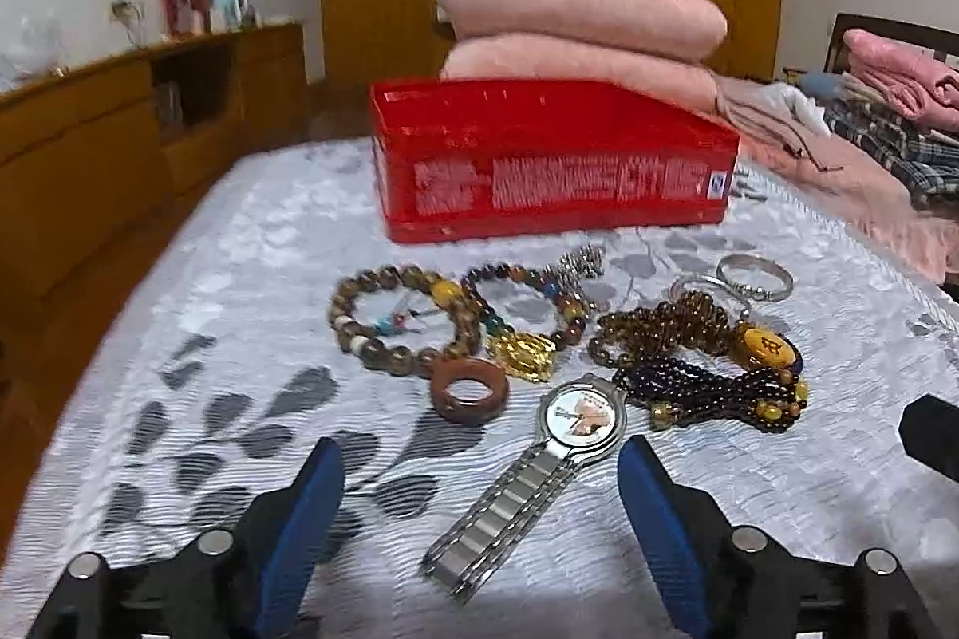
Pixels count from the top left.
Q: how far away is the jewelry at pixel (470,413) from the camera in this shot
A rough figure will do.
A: 17 centimeters.
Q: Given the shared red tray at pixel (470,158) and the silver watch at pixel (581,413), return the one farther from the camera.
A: The shared red tray is deeper.
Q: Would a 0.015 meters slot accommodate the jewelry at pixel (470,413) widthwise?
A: no
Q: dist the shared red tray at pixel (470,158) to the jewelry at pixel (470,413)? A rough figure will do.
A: roughly 15 centimeters
